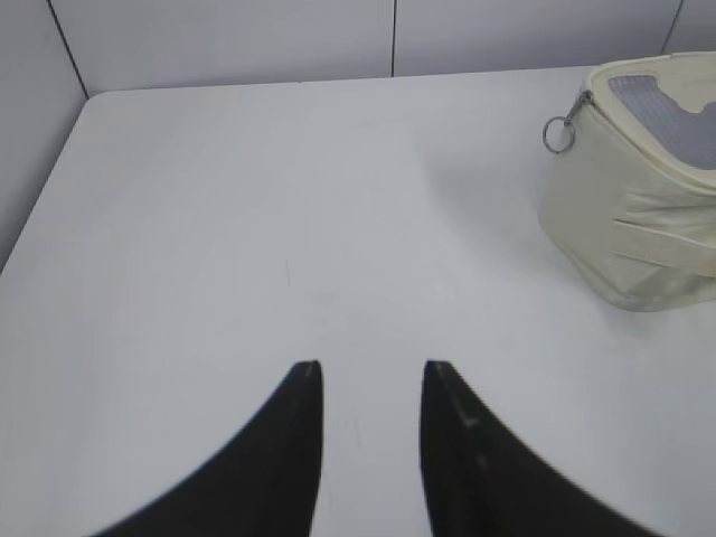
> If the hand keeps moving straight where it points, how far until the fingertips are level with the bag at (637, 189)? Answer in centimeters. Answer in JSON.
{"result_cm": 27.5}
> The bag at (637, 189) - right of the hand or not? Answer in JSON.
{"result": true}
